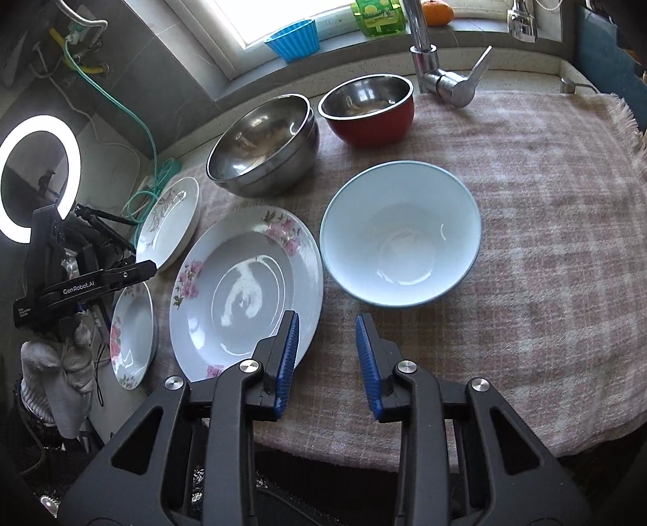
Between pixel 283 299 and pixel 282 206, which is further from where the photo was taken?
pixel 282 206

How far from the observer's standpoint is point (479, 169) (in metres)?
0.207

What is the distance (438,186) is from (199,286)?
26.7cm

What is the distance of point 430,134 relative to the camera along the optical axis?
0.806 feet

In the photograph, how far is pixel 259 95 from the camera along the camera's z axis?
449 mm

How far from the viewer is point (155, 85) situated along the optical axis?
385 millimetres

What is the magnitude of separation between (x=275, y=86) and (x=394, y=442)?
0.597m

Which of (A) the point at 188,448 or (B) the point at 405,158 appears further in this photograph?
(B) the point at 405,158

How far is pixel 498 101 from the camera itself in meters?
0.229

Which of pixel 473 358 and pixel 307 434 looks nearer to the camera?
pixel 473 358

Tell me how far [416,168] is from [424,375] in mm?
150

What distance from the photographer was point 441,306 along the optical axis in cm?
17.7

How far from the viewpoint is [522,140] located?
0.195m

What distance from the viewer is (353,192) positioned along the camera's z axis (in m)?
0.187

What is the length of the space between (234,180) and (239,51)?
1.601ft

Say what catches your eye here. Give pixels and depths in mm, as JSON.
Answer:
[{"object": "tap", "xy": [440, 77], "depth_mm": 227}, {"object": "checked cloth", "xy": [526, 242], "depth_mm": 164}]

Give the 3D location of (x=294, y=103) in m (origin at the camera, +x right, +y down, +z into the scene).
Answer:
(-0.036, -0.186, 0.263)

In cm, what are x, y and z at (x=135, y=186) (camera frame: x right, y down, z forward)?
(-58.1, -21.3, 58.2)
